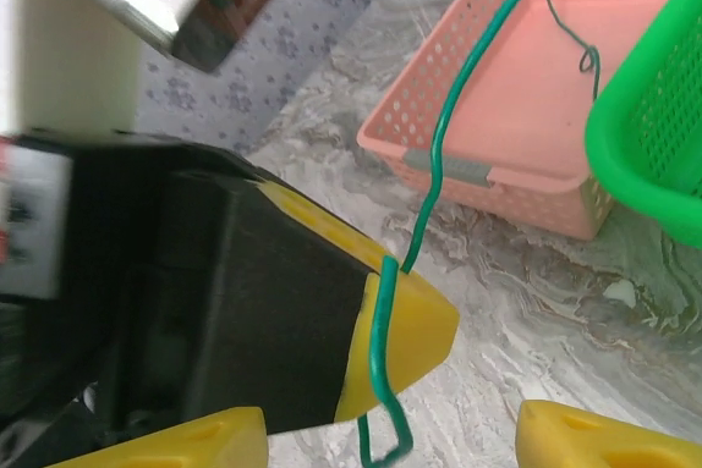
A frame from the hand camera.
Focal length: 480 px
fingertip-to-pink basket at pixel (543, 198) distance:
266 millimetres.
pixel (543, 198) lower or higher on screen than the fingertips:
Higher.
